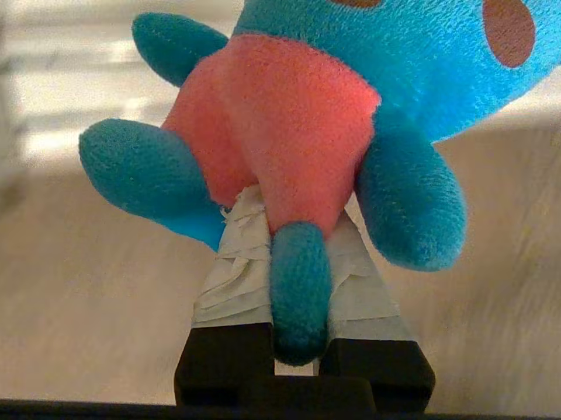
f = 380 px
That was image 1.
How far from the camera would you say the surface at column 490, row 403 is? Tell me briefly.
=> That's 54.0 cm.
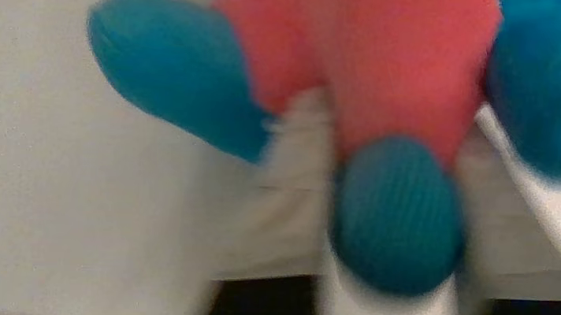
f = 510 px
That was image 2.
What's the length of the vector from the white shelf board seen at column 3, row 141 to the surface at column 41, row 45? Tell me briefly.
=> It's about 3.3 cm.
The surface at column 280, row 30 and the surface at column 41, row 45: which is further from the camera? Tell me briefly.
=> The surface at column 41, row 45, I'd say.
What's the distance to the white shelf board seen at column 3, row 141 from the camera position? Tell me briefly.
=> I'd say 17.1 cm.
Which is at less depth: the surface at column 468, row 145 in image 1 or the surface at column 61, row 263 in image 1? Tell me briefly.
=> It looks like the surface at column 61, row 263 in image 1 is nearer.
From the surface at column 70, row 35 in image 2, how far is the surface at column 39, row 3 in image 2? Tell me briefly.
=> It's about 1.5 cm.
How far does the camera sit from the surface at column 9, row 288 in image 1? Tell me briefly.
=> 33.5 cm.
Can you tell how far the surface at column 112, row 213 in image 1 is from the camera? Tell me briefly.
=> 35.0 cm or so.
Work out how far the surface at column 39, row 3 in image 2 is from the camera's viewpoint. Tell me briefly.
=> Estimated at 17.8 cm.
